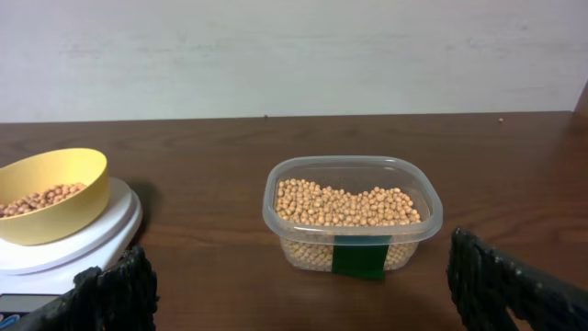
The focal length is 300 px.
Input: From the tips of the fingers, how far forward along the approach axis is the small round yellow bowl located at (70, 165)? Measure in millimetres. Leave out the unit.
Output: 235
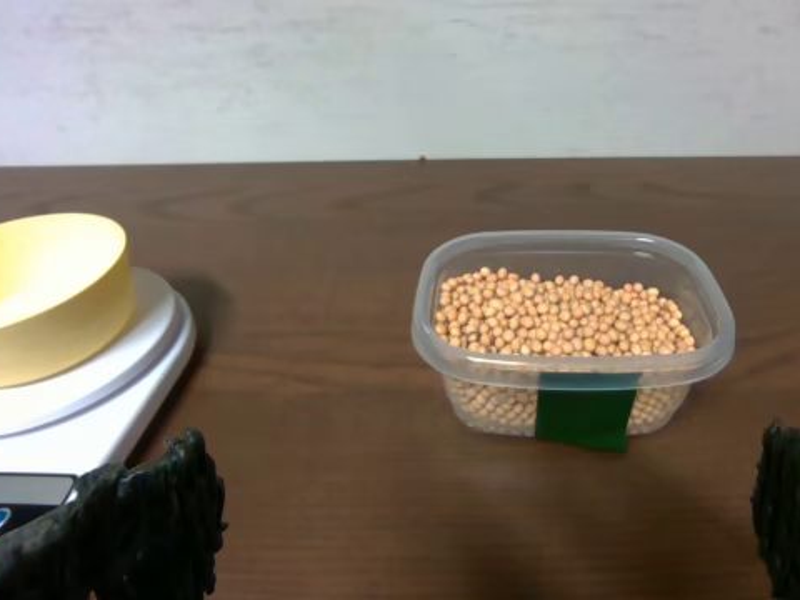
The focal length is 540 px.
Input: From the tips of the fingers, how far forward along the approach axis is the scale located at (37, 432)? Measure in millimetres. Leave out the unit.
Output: 153
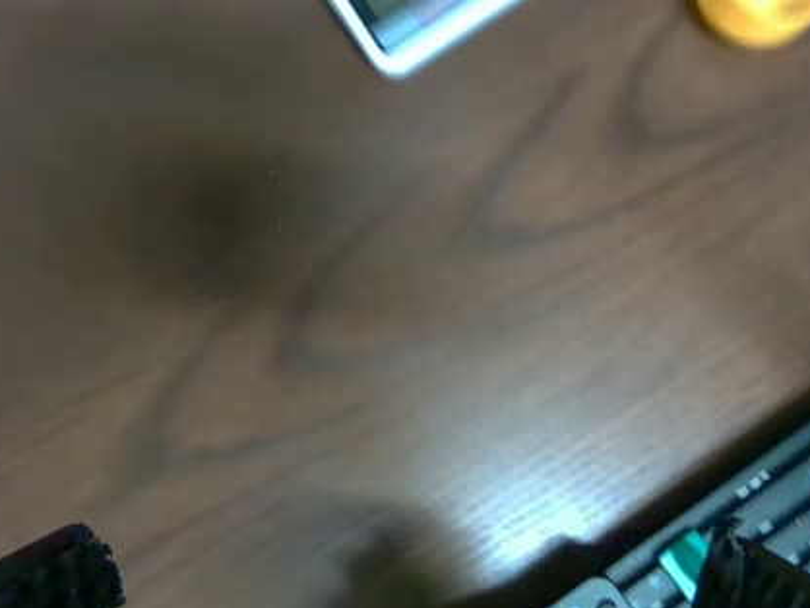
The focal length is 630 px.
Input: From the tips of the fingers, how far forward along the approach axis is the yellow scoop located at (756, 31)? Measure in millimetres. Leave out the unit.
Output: 268
